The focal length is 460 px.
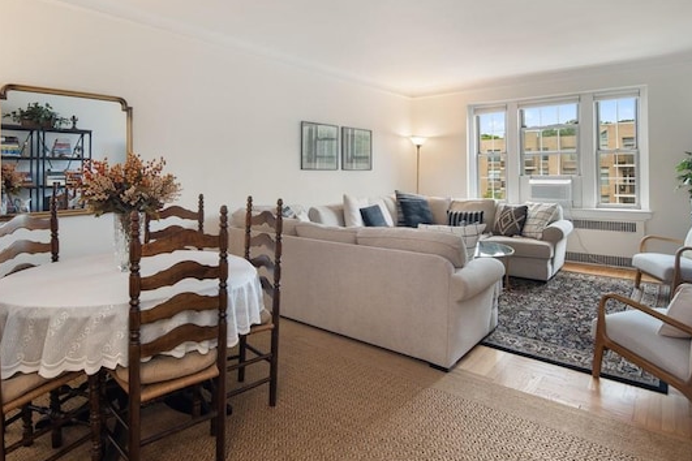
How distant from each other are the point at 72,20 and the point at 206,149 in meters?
1.40

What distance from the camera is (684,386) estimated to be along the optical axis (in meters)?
1.83

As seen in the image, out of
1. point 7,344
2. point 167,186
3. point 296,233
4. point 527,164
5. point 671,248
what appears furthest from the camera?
point 527,164

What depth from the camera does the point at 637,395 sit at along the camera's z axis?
8.34 feet

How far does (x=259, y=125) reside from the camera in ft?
15.7

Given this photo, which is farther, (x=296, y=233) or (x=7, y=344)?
(x=296, y=233)

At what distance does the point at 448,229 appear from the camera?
3433 millimetres

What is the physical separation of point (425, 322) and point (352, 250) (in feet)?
2.30

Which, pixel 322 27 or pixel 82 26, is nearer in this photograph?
pixel 82 26

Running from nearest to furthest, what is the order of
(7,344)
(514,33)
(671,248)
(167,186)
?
1. (7,344)
2. (167,186)
3. (514,33)
4. (671,248)

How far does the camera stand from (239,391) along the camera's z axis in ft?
7.24

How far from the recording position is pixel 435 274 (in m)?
2.80

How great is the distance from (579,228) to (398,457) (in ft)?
17.0

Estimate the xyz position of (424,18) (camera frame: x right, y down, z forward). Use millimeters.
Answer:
(630, -1714, 3834)

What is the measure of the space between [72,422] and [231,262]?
101cm

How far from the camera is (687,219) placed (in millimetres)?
5471

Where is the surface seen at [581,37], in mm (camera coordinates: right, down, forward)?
(2209, -1811, 4487)

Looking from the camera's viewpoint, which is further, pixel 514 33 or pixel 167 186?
pixel 514 33

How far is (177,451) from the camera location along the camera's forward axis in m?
1.95

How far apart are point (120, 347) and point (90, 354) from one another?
0.35 feet

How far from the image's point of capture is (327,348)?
10.3ft

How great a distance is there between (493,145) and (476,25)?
318 centimetres

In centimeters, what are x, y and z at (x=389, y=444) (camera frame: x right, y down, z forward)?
(19, 96, 204)
